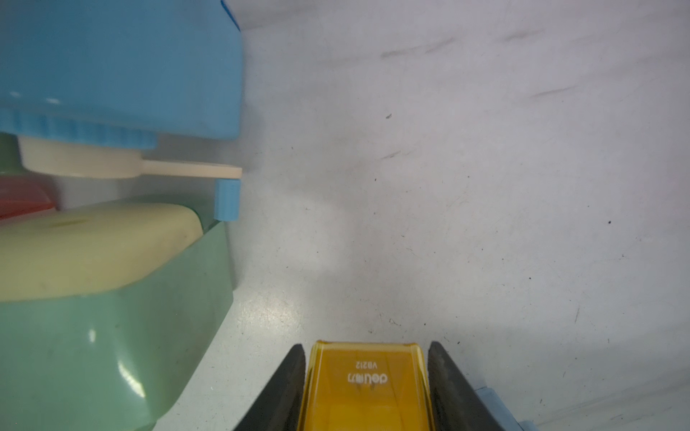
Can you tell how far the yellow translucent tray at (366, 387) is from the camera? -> Around 7.3 centimeters
